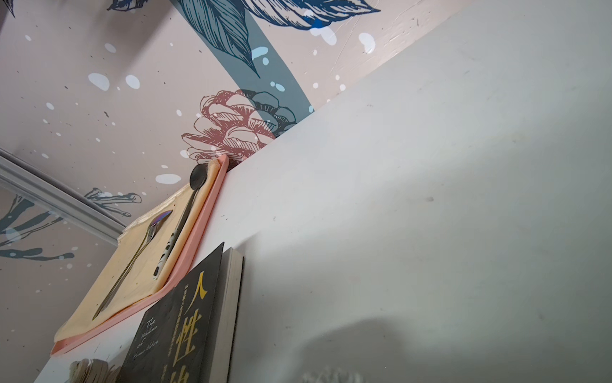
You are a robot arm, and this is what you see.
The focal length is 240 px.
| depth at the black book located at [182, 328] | 16.7 cm |
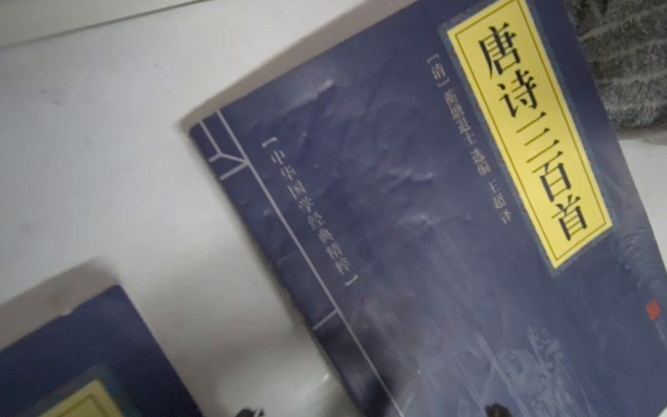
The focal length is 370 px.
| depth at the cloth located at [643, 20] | 15.0 cm |
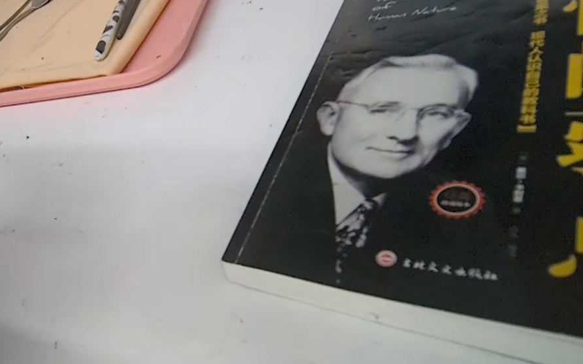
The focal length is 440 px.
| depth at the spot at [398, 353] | 15.4 cm |
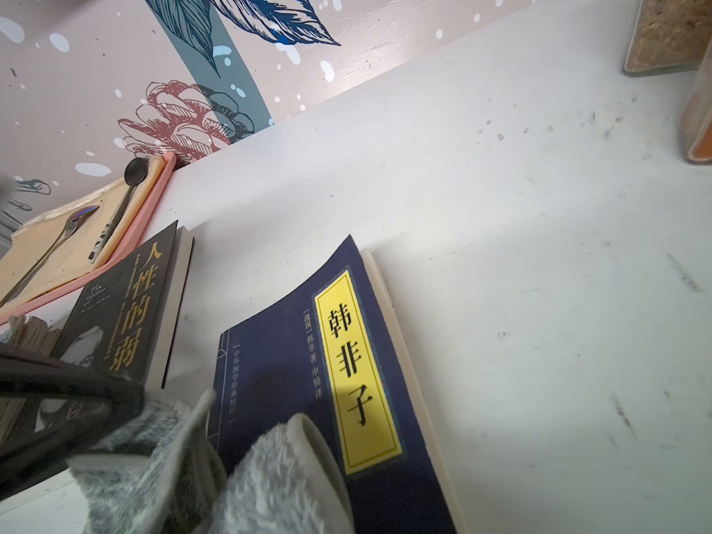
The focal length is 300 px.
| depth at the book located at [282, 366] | 14.9 cm |
